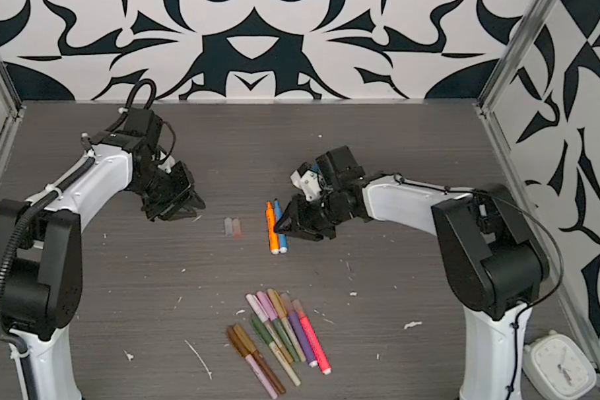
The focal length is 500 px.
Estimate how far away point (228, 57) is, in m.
1.169
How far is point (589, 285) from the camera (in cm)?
93.8
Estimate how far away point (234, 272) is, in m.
0.955
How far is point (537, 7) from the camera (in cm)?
104.2
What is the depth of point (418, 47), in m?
1.155
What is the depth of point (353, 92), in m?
1.263
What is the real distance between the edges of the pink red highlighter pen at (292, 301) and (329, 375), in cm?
13.4
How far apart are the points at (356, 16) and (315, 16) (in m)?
0.091
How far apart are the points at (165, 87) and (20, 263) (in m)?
0.767
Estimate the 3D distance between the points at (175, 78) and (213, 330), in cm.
61.2
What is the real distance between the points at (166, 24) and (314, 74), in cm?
37.6
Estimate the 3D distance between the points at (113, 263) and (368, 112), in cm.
69.9
